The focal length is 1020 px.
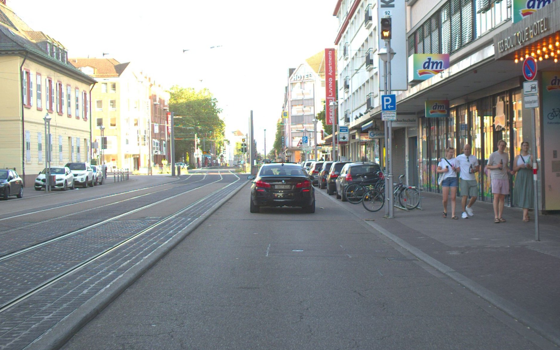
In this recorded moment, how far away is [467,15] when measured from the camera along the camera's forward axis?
3453 cm

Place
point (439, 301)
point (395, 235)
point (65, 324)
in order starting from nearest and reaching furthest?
point (65, 324)
point (439, 301)
point (395, 235)

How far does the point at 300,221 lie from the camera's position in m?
25.7

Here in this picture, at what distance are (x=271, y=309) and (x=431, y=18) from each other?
3500cm

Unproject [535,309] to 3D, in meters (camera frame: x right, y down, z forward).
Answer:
(2.59, 1.35, 10.36)

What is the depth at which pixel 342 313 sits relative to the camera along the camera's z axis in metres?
10.2

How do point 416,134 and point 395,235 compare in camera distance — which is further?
point 416,134

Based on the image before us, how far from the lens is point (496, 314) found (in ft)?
33.7

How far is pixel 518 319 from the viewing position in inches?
392

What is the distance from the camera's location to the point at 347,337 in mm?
8842

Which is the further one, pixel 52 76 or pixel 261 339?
pixel 52 76

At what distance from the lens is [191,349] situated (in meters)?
8.27

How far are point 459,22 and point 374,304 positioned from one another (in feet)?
87.6

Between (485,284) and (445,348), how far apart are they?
414 cm

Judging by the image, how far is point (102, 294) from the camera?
36.1 ft

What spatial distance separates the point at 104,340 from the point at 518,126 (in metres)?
20.6

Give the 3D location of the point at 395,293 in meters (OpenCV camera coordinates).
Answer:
(1.35, 1.36, 11.87)

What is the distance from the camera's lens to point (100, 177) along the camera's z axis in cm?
6991

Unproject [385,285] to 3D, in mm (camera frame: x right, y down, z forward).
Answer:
(1301, 1359, 12576)

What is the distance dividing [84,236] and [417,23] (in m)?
31.3

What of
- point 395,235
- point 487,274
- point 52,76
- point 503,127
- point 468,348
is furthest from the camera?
point 52,76

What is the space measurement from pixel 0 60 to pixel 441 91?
43.0 meters

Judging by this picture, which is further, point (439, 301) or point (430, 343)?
point (439, 301)
